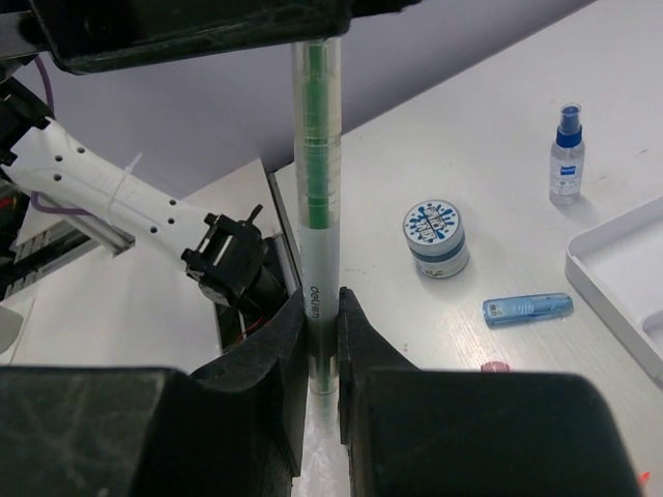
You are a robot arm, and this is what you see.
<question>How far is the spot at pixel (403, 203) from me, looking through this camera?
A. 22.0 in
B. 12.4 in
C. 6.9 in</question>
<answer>A. 22.0 in</answer>
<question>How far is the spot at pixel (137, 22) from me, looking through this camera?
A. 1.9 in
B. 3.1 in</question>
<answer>B. 3.1 in</answer>
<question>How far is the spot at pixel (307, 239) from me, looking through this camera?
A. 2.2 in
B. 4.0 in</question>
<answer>B. 4.0 in</answer>
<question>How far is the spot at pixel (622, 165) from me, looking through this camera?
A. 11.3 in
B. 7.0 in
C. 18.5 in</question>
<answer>C. 18.5 in</answer>
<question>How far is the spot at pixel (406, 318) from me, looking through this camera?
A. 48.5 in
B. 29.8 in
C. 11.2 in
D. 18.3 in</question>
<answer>D. 18.3 in</answer>
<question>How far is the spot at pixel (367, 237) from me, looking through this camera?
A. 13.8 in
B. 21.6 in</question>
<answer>B. 21.6 in</answer>
